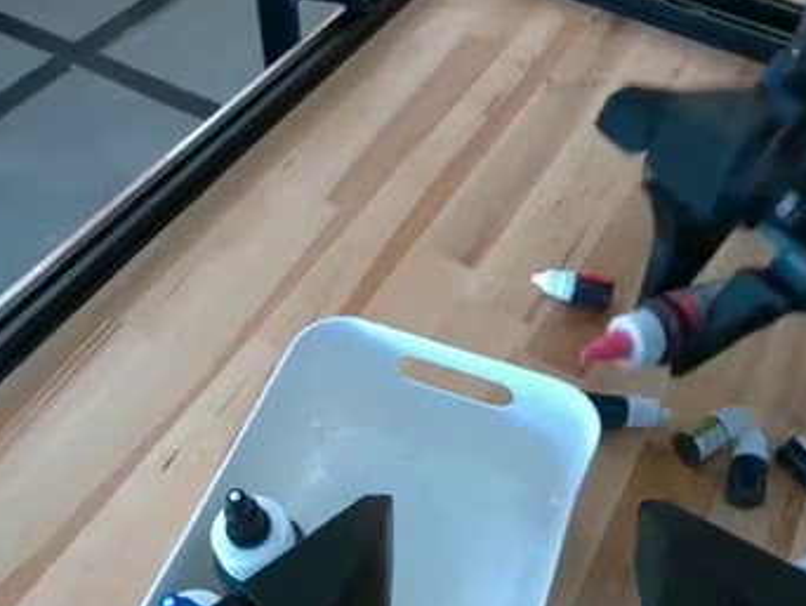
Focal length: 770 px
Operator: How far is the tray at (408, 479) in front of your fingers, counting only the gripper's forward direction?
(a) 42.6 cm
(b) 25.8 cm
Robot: (b)
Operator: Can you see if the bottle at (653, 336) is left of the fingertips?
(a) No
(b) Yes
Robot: (a)
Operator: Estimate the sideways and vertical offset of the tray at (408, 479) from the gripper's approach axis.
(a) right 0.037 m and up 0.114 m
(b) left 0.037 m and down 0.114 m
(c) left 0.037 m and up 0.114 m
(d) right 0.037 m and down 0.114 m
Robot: (b)
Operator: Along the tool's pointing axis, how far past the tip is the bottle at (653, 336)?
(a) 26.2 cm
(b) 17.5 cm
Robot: (a)
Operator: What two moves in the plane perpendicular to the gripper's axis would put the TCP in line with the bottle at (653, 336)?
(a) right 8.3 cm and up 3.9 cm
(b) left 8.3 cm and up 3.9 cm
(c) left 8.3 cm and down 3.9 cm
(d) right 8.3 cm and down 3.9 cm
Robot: (d)
